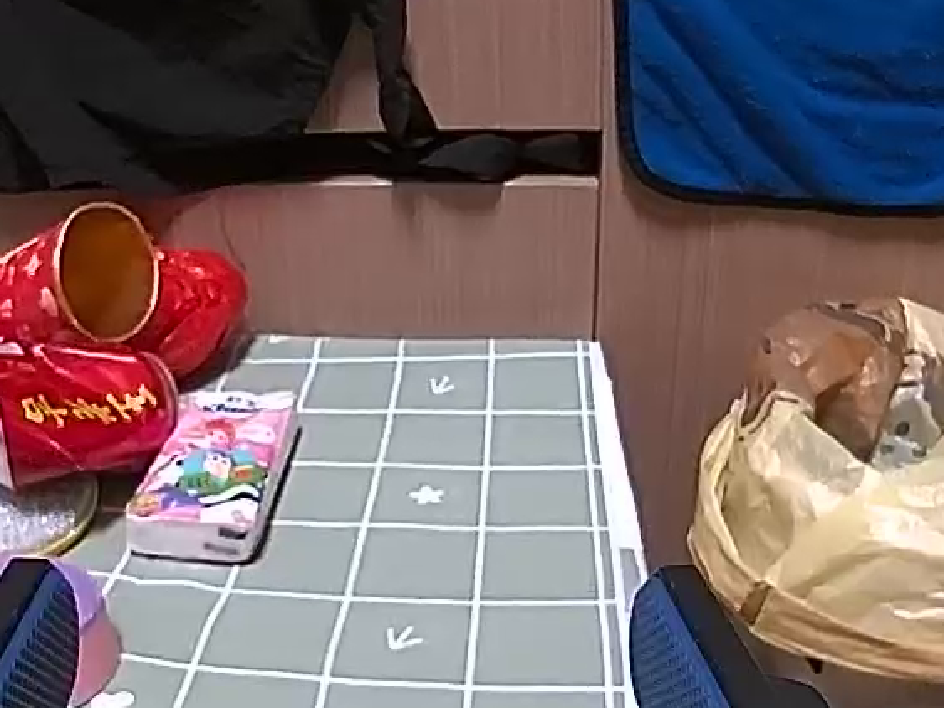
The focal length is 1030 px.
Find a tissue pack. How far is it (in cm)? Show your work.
Position in the image: (217, 475)
Edge pixels: (159, 455), (279, 494)
Size in pixels = sqrt((279 - 159)^2 + (494 - 455)^2) = 126 px
True size: about 5.5 cm
Depth = focal length * true size / size in pixels = 1030 * 5.5 / 126 = 45.0 cm
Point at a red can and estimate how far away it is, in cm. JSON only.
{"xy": [62, 413], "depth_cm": 41.7}
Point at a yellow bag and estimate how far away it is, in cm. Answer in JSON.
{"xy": [934, 497], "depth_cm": 37.6}
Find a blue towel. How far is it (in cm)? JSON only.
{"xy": [884, 44], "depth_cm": 50.2}
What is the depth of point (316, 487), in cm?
46.4
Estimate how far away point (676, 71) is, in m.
0.521
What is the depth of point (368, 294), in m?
0.601
